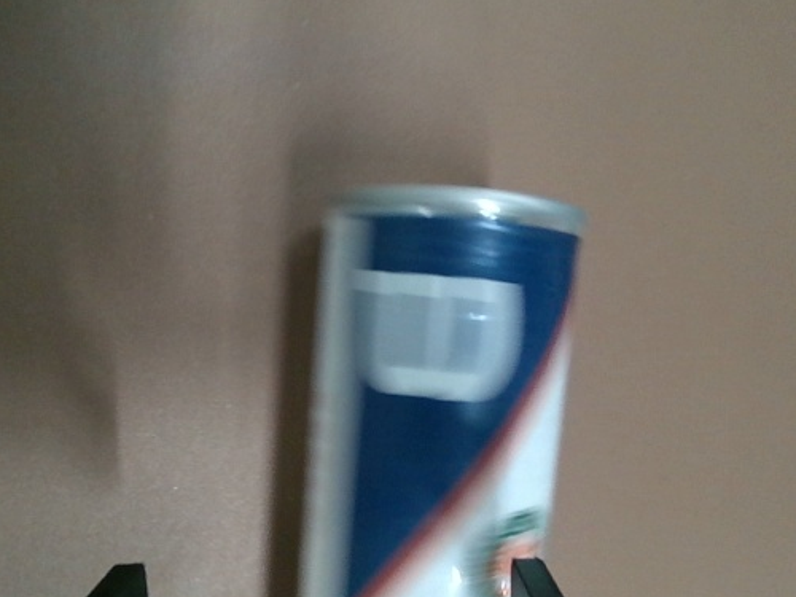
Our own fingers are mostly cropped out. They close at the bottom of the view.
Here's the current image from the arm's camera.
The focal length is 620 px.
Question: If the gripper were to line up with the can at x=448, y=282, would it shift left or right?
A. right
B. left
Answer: A

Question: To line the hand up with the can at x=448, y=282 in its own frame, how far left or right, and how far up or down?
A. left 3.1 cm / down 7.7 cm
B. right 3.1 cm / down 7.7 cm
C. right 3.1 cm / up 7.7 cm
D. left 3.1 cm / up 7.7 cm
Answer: C

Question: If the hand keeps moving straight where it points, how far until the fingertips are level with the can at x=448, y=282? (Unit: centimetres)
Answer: 0.8 cm

